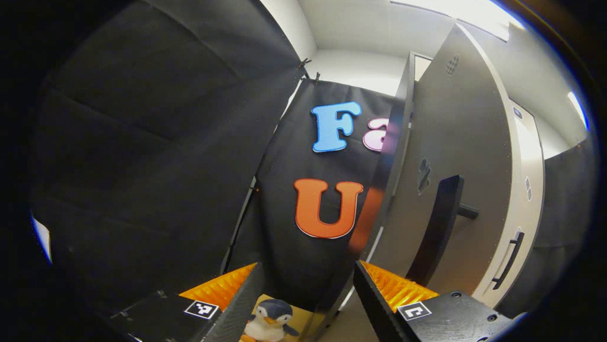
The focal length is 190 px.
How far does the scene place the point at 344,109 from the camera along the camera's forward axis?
99.5 cm

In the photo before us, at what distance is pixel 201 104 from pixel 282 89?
1.735ft

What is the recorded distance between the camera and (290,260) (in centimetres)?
76.1

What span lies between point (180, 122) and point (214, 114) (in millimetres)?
142

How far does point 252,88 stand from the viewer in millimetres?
752

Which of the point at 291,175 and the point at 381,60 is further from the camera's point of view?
the point at 381,60

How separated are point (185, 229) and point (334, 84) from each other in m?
1.22

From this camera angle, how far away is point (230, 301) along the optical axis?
0.247 ft

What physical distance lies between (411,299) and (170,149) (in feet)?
2.23

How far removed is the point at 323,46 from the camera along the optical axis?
6.497 ft

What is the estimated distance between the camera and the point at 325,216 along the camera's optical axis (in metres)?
0.82

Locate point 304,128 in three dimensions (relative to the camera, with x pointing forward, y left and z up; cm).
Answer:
(100.4, -0.7, 25.9)

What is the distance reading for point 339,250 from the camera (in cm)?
74.2

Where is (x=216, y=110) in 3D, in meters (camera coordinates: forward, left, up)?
(0.627, 0.326, 0.260)

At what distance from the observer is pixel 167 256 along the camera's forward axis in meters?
0.53

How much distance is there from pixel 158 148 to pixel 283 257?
0.71 meters

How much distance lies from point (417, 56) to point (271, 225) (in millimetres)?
931

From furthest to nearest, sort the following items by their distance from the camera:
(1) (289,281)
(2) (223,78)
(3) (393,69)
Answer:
(3) (393,69) → (1) (289,281) → (2) (223,78)

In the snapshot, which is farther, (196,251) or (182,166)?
(196,251)

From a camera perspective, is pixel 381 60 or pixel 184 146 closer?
pixel 184 146

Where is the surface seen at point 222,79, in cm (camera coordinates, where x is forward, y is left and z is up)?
(59.6, 30.8, 39.2)

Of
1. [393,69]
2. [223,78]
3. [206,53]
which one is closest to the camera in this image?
[206,53]

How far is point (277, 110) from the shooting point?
3.199 ft
